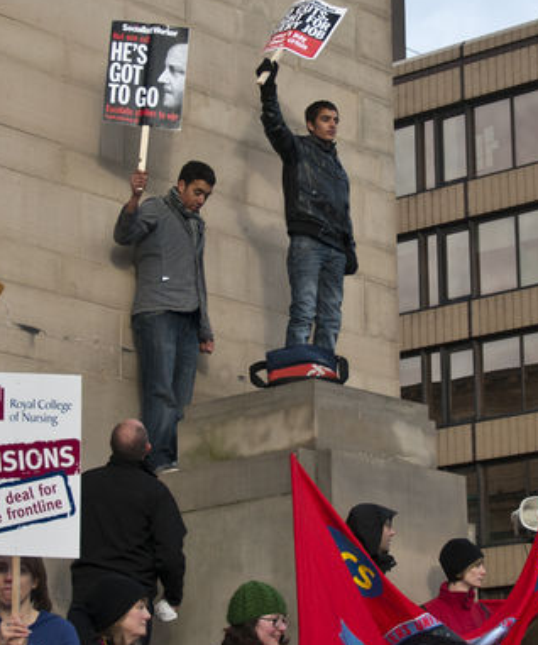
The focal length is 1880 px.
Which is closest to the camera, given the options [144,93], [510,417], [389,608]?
[389,608]

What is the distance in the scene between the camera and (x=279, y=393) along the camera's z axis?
11864mm

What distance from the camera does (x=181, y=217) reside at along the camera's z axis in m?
13.4

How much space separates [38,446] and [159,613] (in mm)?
3405

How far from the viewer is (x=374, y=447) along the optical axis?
470 inches

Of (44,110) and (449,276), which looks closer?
(44,110)

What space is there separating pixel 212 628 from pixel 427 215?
42395 mm

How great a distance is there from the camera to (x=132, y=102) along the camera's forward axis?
1324cm

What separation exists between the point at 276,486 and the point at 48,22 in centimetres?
410

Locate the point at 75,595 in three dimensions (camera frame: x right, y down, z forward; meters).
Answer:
(-1.04, 1.47, 10.05)

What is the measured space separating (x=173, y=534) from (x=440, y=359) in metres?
42.8

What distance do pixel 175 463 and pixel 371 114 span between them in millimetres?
4738

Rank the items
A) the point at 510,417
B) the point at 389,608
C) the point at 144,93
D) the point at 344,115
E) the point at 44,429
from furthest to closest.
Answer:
the point at 510,417, the point at 344,115, the point at 144,93, the point at 389,608, the point at 44,429

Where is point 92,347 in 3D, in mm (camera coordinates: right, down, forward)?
(-1251, 179, 13258)

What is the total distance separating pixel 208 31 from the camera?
14858 mm

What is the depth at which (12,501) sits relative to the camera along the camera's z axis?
7.45 meters

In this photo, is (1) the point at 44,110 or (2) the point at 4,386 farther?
(1) the point at 44,110

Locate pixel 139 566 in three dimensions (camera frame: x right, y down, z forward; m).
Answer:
(-0.69, 1.31, 10.01)

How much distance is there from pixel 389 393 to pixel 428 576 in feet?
13.2

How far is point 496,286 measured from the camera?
51964mm

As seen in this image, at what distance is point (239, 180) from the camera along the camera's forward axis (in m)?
14.7

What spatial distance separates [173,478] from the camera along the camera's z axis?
479 inches

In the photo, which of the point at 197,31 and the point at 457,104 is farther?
the point at 457,104
